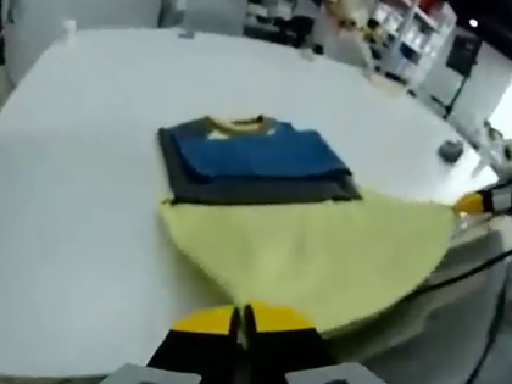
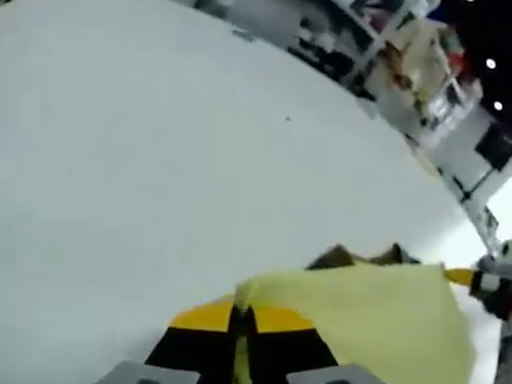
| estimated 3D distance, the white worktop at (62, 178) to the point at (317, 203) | 8.9 inches |
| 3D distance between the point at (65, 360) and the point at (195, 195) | 5.3 inches |
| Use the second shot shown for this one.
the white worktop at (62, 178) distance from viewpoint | 4.8 inches |
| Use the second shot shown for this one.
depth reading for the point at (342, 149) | 17.1 inches |
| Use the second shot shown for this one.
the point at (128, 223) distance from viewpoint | 5.3 inches |
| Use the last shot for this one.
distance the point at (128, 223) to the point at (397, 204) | 17.4 inches |
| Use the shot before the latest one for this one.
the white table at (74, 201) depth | 6.2 inches |
